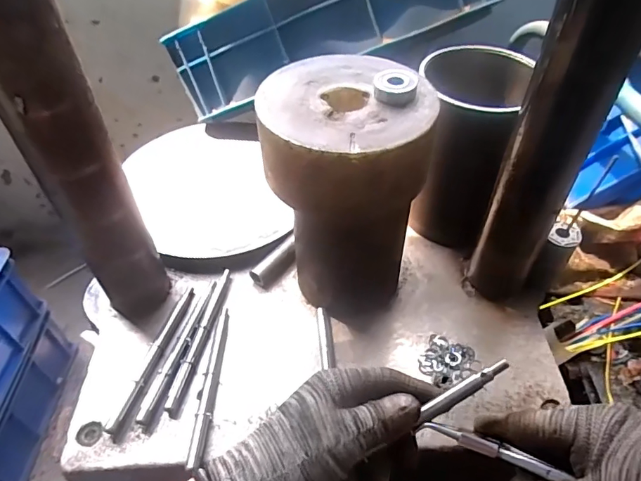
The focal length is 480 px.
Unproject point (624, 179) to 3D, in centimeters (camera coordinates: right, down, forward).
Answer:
(42.3, -8.4, 64.7)

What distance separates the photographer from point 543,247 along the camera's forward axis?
483mm

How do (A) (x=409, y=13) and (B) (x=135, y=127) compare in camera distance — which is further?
(B) (x=135, y=127)

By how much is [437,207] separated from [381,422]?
12.24 inches

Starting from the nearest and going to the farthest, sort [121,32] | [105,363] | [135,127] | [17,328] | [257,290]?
[105,363] < [257,290] < [17,328] < [121,32] < [135,127]

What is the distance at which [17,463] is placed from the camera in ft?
2.592

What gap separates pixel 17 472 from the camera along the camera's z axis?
0.789 m

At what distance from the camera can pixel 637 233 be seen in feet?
1.994

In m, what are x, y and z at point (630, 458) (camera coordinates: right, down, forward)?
(0.174, 0.122, 0.255)

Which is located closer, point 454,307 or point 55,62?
point 55,62

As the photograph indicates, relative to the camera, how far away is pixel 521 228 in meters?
0.456

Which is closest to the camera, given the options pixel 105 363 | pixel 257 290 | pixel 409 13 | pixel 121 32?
pixel 105 363

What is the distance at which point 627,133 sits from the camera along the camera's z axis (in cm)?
63.7

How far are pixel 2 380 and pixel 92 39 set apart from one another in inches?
23.69

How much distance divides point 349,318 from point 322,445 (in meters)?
0.225

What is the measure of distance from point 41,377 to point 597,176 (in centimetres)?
96.9

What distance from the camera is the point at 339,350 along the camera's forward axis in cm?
47.7

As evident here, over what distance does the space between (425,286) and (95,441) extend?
14.12 inches

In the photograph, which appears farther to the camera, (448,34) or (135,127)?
(135,127)

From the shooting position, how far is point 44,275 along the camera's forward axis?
3.865 feet

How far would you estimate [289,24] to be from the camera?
24.51 inches

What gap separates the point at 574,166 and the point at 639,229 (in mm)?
297

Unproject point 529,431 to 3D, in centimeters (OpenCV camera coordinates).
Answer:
(13.6, 12.4, 29.9)
